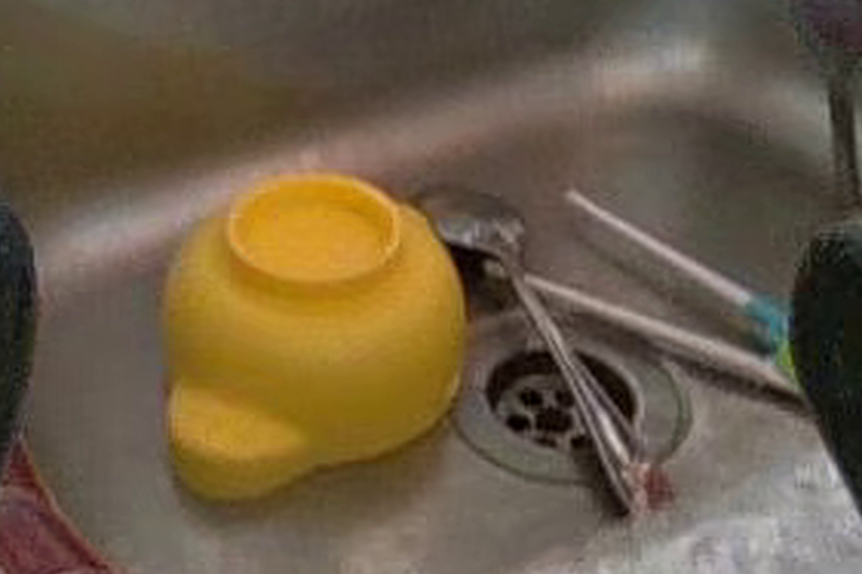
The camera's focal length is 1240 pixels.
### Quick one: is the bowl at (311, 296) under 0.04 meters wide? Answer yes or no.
no

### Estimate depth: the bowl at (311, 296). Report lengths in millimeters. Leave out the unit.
387

